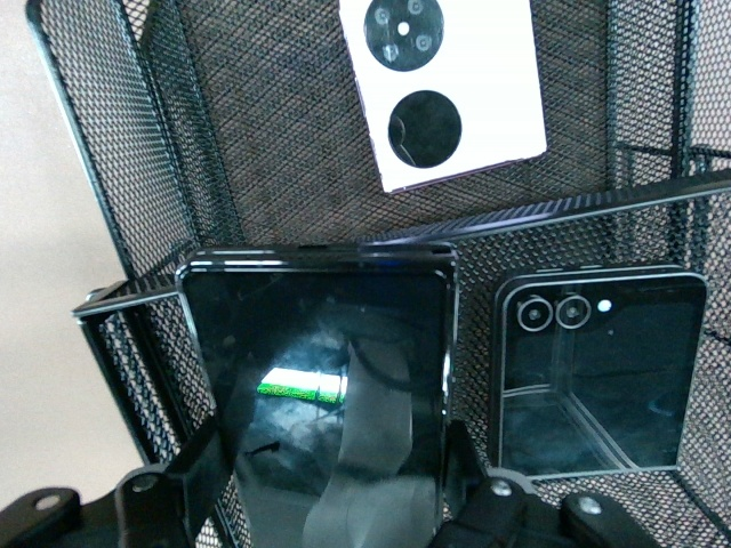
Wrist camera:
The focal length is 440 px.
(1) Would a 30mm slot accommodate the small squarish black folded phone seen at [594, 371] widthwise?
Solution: no
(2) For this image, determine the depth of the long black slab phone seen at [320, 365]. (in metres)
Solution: approx. 0.111m
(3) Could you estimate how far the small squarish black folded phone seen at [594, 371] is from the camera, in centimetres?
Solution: approx. 16.2cm
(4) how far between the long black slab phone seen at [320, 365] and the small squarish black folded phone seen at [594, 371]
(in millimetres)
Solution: approx. 109mm
